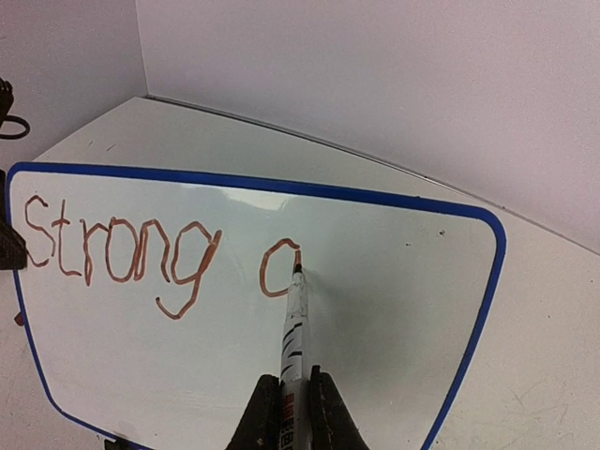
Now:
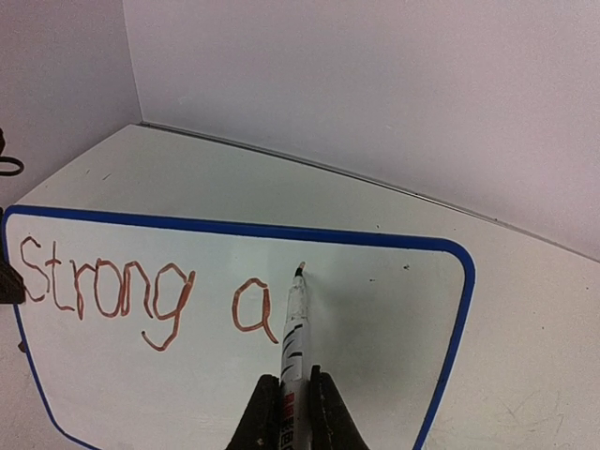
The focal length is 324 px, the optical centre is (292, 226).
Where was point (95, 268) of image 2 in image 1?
[108, 228]
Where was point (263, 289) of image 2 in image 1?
[295, 250]
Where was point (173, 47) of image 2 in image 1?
[184, 19]
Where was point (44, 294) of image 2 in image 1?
[48, 258]
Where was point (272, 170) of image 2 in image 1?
[281, 145]
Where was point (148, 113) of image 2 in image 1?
[154, 86]
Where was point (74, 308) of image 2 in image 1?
[81, 273]
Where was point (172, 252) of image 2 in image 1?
[198, 209]
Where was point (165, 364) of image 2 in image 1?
[180, 334]
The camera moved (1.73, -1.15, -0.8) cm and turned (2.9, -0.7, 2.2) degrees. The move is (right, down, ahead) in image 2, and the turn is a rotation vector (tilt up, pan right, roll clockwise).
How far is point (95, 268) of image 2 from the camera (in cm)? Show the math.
Match in image 1: (108, 228)
Lens distortion: too large to triangulate
Estimated depth ~ 15.8 cm
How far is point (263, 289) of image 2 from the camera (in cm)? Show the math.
Match in image 1: (295, 250)
Lens distortion: small
Without the rotation = (295, 250) rotated by (-2.9, 0.7, -2.2) degrees = (300, 266)
Shift in x = 300 - 263 = 37 px
Pixels from centre = 300 - 292 = 8 px
Depth = (focal length * move right - pixels from centre * move ahead) / shift = (324 * 1.73 - 8 * (-0.8)) / 37 = (560.52 - (-6.4)) / 37 = 566.92 / 37 = 15.3 cm
